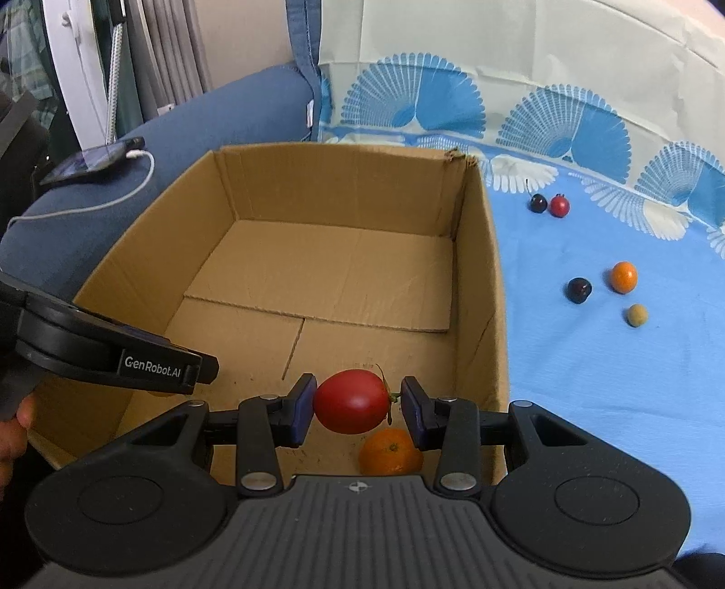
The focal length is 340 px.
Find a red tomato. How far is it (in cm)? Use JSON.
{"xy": [351, 401], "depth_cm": 12.7}
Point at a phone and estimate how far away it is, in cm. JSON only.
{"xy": [91, 164], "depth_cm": 26.3}
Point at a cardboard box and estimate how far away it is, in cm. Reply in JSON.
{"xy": [288, 260], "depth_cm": 35.0}
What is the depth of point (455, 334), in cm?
27.7
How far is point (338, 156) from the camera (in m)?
0.317
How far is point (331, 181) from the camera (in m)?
0.339
